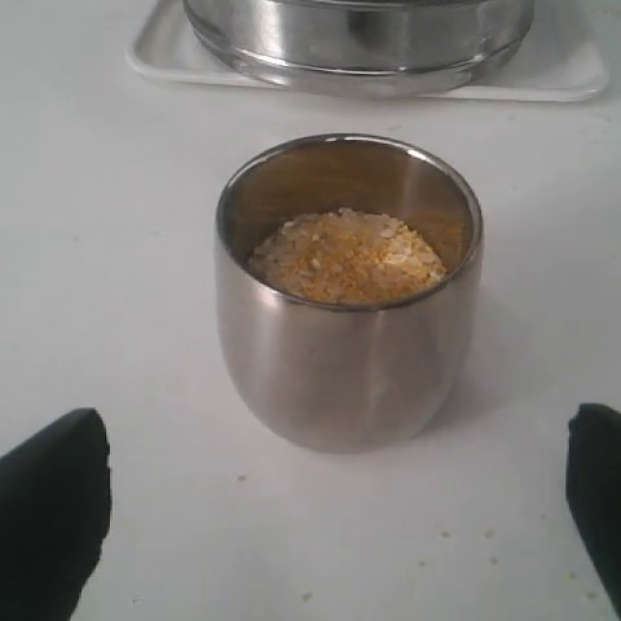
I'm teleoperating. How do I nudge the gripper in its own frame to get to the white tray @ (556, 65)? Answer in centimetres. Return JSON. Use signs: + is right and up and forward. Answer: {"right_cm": 12.6, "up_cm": 5.9, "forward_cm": 28.1}
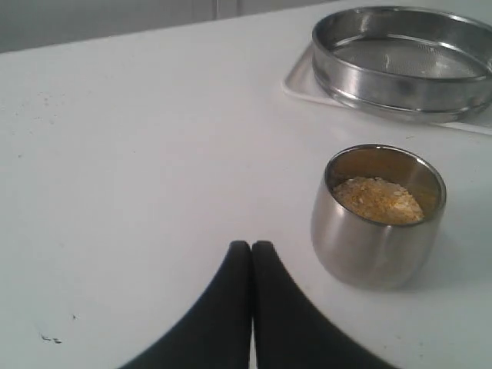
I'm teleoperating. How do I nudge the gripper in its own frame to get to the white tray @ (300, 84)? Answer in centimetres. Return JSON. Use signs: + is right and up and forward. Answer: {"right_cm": 6.4, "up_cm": 0.6, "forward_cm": 35.4}
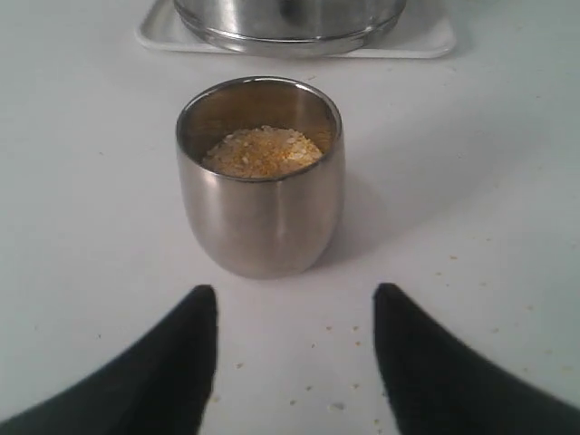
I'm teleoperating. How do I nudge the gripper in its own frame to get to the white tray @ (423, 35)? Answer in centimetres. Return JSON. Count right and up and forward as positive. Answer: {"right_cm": 11.1, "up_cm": 6.6, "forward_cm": 30.0}
